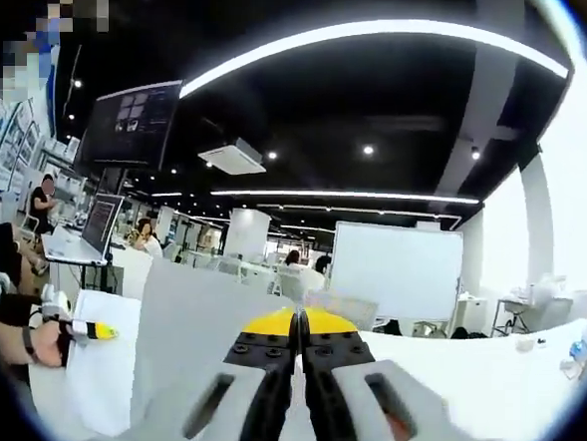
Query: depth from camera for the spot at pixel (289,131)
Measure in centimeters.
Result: 301.4 cm.
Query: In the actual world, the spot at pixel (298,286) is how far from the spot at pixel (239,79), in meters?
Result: 2.588 m.
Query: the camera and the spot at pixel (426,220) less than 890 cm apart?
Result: Yes.
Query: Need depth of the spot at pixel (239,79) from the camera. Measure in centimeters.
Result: 209.0 cm.
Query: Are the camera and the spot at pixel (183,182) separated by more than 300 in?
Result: No.
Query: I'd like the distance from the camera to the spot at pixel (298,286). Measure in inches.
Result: 91.0 in.
